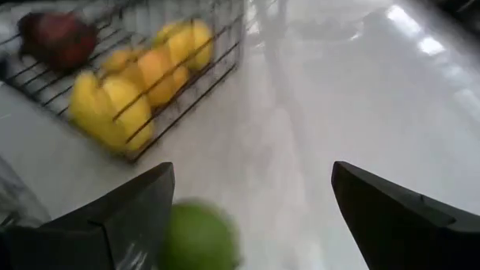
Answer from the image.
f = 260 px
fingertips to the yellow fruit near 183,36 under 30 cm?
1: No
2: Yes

2

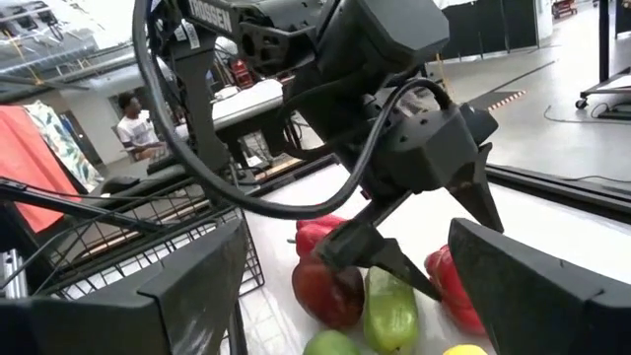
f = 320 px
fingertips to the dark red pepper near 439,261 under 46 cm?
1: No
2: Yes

2

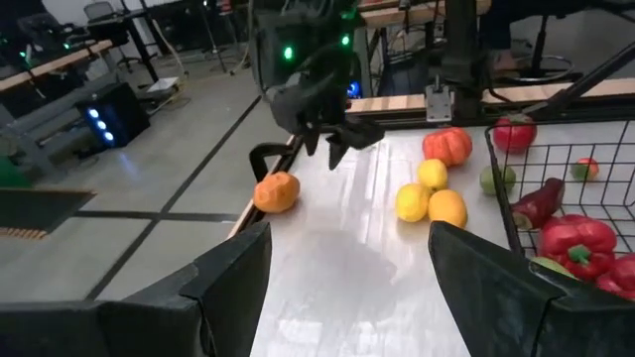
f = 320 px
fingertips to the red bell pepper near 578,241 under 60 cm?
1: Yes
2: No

1

